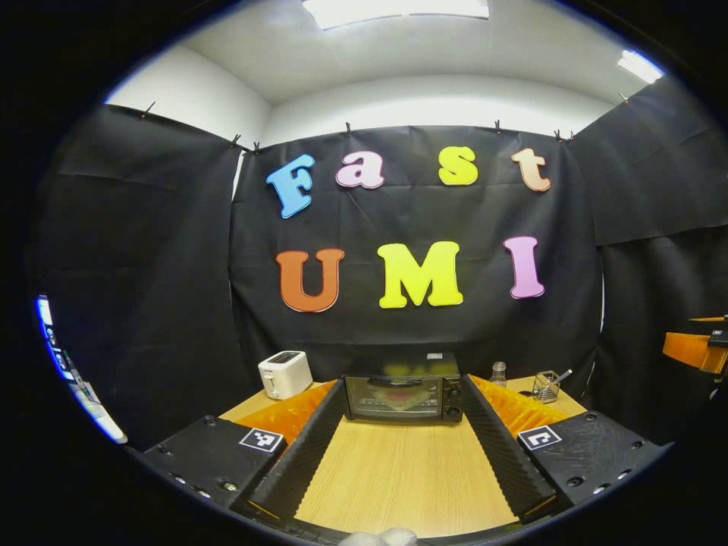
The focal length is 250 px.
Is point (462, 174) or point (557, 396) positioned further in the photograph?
point (462, 174)

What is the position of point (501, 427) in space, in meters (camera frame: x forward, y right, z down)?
(0.069, 0.054, 0.074)

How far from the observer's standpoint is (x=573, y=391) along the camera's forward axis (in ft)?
2.270

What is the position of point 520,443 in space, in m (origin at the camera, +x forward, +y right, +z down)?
(0.052, 0.053, 0.071)

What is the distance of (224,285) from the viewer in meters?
0.937

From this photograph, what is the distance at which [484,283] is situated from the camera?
879mm

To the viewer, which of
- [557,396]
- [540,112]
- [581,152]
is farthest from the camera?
[540,112]

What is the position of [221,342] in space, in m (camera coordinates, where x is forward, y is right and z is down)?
(0.877, -0.627, 0.326)

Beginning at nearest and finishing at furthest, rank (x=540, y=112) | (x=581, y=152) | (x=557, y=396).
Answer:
(x=557, y=396) → (x=581, y=152) → (x=540, y=112)

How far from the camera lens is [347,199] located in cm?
104.7

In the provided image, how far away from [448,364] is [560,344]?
0.636 m

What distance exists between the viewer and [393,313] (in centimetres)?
94.2

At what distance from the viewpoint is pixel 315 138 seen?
109.6 centimetres

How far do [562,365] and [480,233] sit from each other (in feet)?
2.583

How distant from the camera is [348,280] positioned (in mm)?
998

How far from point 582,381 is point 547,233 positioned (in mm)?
843

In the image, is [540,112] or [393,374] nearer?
[393,374]

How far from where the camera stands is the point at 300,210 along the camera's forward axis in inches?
41.96

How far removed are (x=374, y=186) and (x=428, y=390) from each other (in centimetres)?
92.0

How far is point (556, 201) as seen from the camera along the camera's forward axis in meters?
0.795

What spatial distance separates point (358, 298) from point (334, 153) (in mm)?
818

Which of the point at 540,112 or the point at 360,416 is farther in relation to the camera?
the point at 540,112

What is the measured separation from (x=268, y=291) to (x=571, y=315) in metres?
1.348
